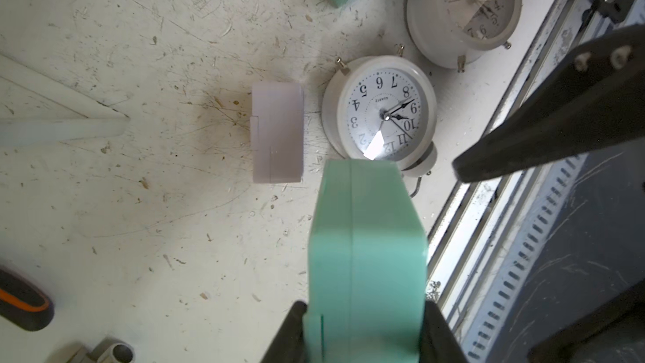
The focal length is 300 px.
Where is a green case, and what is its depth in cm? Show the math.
Position in the image: (364, 316)
Opposite edges: (309, 284), (424, 293)
Apparent span = sqrt((424 - 309)^2 + (293 - 284)^2) = 115 px
Real span: about 2.9 cm
Depth = focal length * real span / apparent span = 300 * 2.9 / 115 = 7.6 cm
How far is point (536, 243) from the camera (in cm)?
31.7
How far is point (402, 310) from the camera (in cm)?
7.4
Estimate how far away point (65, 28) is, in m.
0.193
